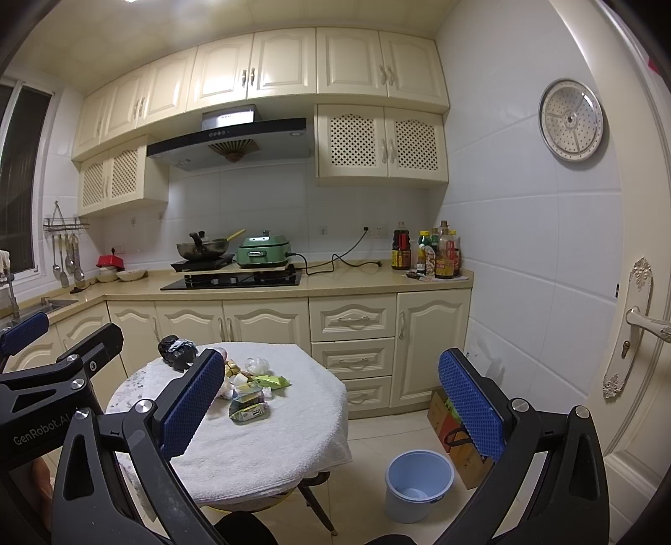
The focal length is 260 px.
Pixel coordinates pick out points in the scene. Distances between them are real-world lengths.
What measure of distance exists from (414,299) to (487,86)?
1050 millimetres

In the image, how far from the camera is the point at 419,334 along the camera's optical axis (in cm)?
115.9

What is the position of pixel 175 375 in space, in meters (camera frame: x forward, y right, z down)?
(0.543, -0.395, 0.257)

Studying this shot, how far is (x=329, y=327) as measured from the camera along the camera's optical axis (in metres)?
1.131

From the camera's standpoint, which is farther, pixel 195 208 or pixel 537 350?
pixel 195 208

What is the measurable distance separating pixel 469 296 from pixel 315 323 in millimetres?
754

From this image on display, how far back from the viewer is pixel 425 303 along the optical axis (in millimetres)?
1130

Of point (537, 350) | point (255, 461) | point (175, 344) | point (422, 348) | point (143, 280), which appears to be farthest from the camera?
point (143, 280)

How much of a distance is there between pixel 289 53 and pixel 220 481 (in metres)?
1.648

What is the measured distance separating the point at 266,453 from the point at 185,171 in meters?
1.751

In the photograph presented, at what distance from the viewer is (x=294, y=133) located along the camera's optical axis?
1066 millimetres

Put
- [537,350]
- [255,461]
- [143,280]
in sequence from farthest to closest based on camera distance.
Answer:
[143,280] > [537,350] > [255,461]

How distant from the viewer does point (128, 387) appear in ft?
1.491

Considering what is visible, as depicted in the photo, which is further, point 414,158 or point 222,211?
point 222,211

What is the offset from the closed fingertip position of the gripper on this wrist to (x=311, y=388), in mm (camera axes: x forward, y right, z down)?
(390, -41, 208)

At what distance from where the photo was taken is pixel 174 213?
1519mm

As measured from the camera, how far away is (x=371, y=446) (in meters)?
1.057

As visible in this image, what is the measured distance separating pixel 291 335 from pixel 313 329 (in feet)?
0.336

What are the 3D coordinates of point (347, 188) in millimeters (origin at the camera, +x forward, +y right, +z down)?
(1558, 108, -538)

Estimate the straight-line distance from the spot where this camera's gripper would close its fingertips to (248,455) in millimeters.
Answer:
334

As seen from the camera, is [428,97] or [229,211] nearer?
[428,97]

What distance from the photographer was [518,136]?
66.7cm

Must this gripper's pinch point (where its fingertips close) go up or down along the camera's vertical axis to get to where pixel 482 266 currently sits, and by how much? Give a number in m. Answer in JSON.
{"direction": "up", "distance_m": 0.073}

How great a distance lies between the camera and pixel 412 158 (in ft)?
4.107

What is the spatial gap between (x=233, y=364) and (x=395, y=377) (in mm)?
892

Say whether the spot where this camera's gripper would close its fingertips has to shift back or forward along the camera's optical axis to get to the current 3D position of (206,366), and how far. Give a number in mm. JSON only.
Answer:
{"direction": "back", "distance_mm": 35}

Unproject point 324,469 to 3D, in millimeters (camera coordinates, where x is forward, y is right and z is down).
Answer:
(331, -9, 313)
